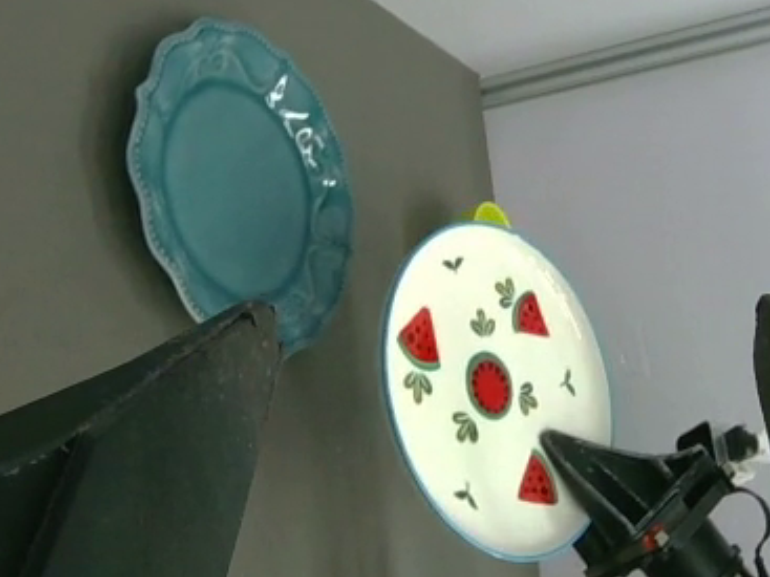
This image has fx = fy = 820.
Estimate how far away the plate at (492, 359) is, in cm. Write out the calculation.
Actual size ≈ 19.9 cm
Edges: (444, 231), (551, 552)
Size in the image = √((551 - 444)² + (552 - 231)²) = 338 px
Distance from the camera = focal length × actual size / size in the image = 820 × 19.9 / 338 = 48.3 cm
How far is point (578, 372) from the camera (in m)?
0.566
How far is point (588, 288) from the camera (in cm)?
90.9
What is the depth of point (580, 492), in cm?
51.0
